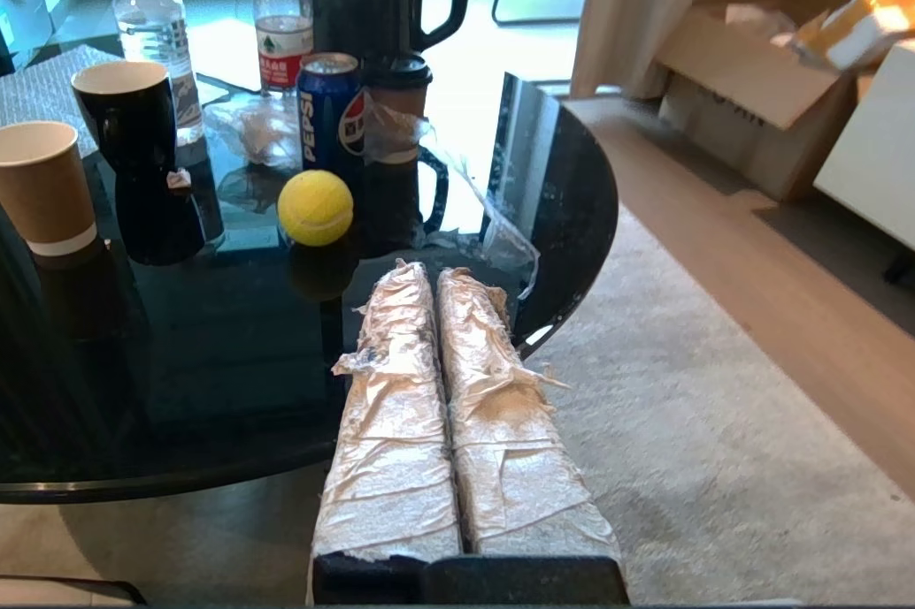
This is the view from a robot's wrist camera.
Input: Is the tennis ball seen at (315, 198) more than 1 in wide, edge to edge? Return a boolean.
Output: true
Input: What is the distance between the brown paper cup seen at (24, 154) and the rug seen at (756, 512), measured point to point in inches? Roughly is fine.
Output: approx. 39 in
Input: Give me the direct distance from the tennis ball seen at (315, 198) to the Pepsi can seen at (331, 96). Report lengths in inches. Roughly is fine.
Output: approx. 5 in
